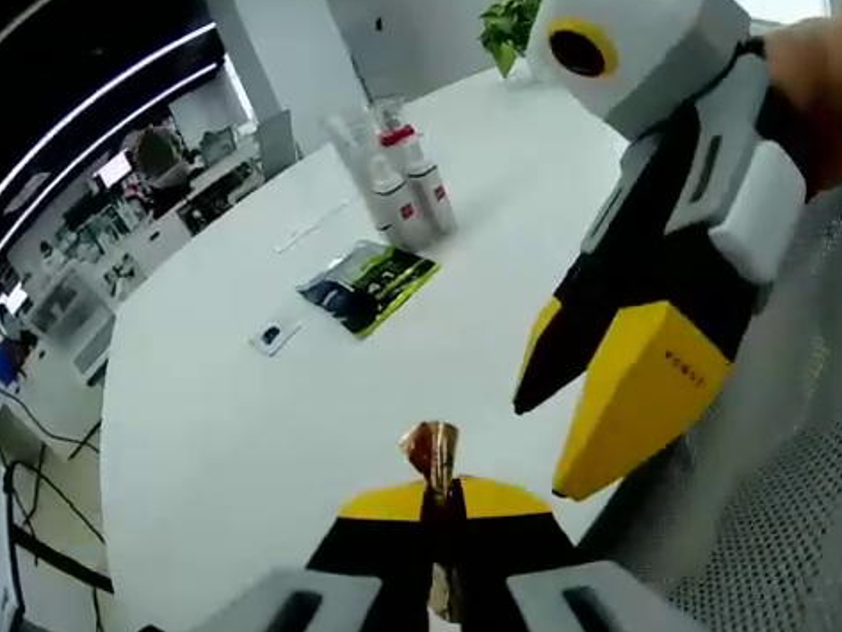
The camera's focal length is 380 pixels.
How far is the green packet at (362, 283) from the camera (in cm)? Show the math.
Actual size ≈ 10.9 cm
Edge pixels: (331, 314), (400, 249)
Size in the image = √((400 − 331)² + (314 − 249)²) = 95 px
Depth = focal length × actual size / size in the image = 380 × 10.9 / 95 = 43.6 cm
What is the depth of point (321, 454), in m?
0.264
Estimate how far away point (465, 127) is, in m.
0.768
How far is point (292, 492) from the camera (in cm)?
24.4
